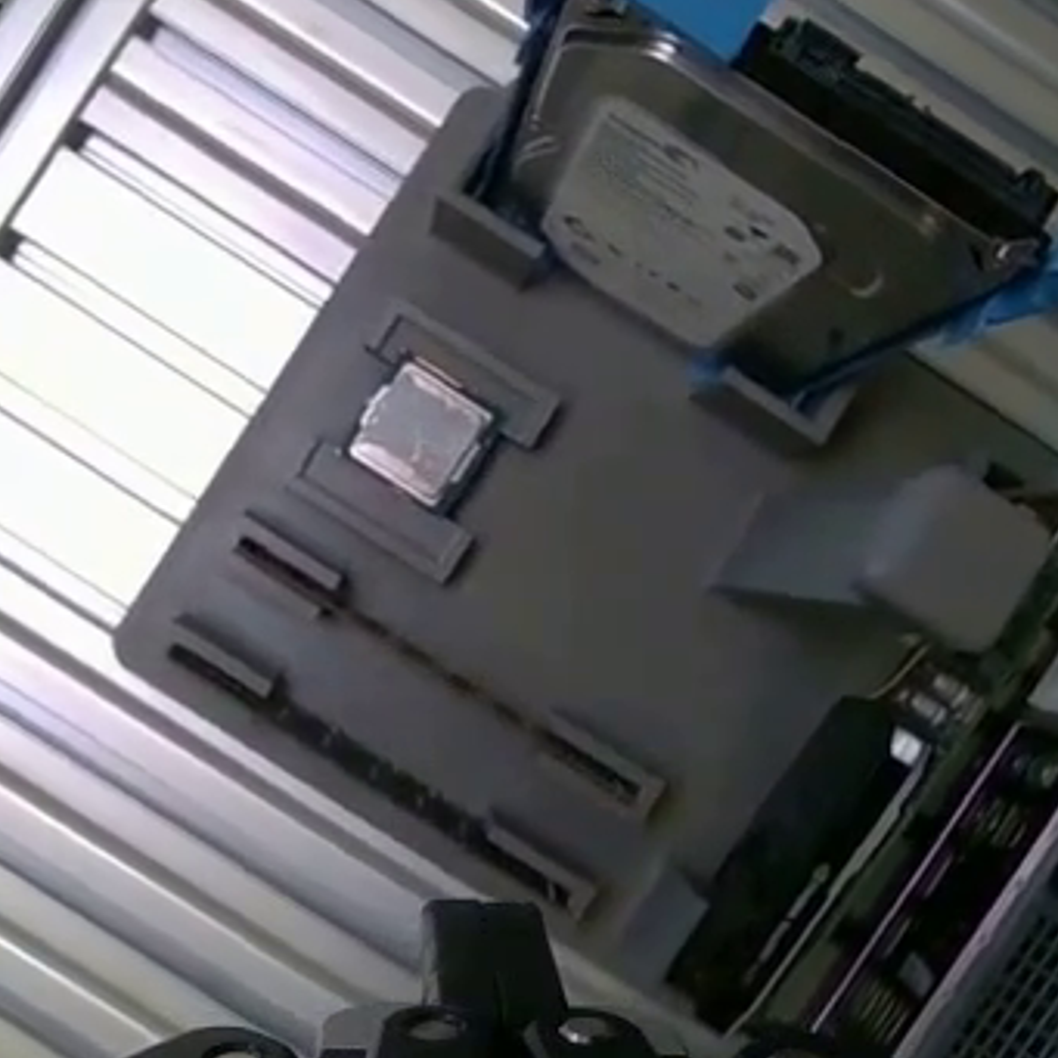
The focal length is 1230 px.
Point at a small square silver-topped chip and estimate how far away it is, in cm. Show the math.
Location: (426, 432)
Opposite edges: (373, 401), (474, 468)
Size in pixels = sqrt((474 - 373)^2 + (468 - 401)^2) = 121 px
Physical size: about 3.5 cm
Depth = focal length * physical size / size in pixels = 1230 * 3.5 / 121 = 35.6 cm
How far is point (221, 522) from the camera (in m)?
0.36
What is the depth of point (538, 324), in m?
0.36
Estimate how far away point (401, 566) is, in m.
0.36
